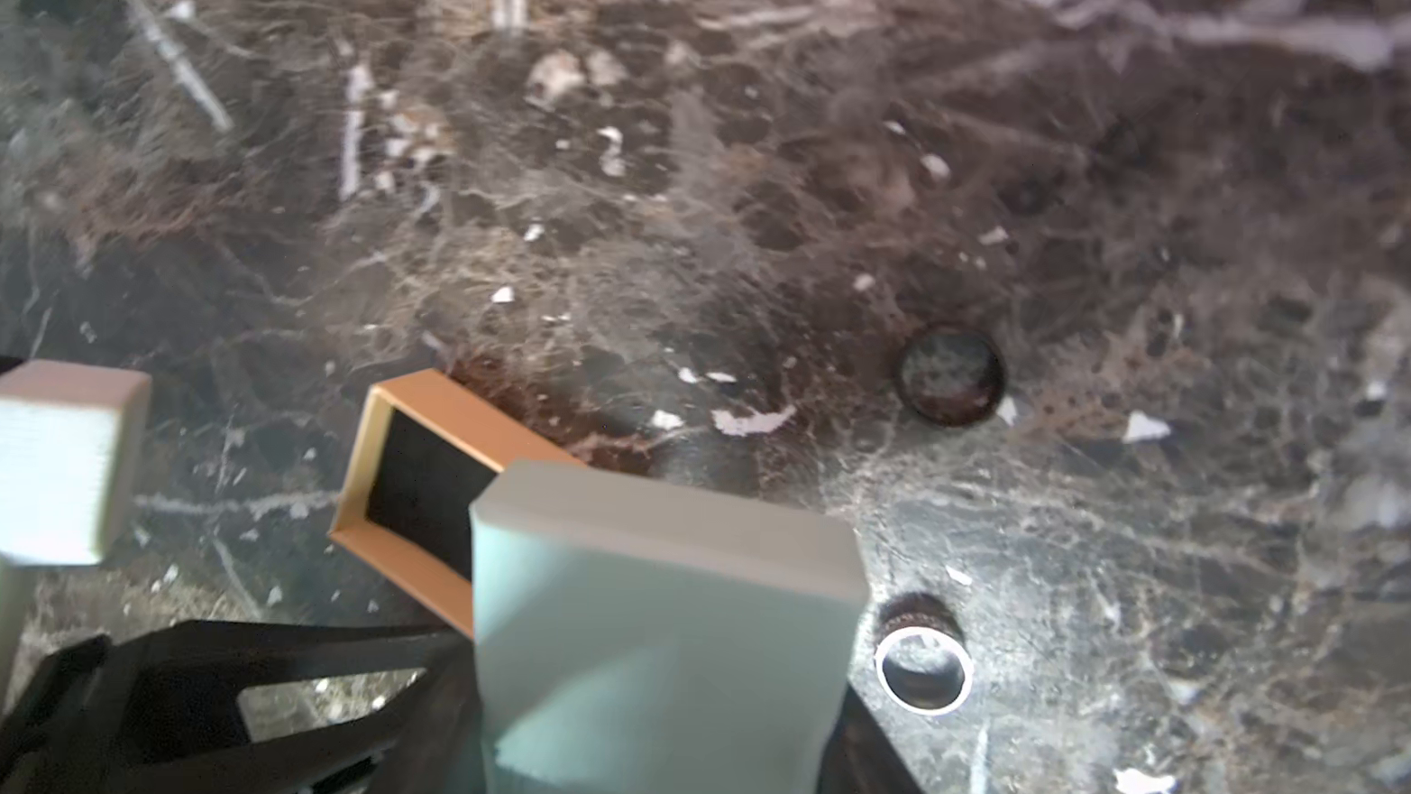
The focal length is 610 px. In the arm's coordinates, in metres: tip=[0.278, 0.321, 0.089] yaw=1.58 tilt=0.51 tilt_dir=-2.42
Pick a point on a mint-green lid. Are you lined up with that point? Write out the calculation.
Mint-green lid: at (660, 576)
Spot straight below the gripper: (639, 684)
Gap right in the image ≈ 0.007 m
Gap up in the image ≈ 0.024 m
Image right, in the arm's axes = (cos(yaw), sin(yaw)) = (cos(1.58), sin(1.58)) = (-0.009, 1.000)
Image up, in the arm's axes = (-sin(yaw), cos(yaw)) = (-1.000, -0.009)
Move = gap right × image right + gap up × image up = 0.007 × (-0.009, 1.000) + 0.024 × (-1.000, -0.009) = (-0.024, 0.007) m
Target = tip + move = (0.278, 0.321) + (-0.024, 0.007) = (0.254, 0.328) m
Distance to move = √((-0.024)² + 0.007²) = 0.025 m
Lined up (within 0.02 m)? 0.025 ≥ 0.02, so no
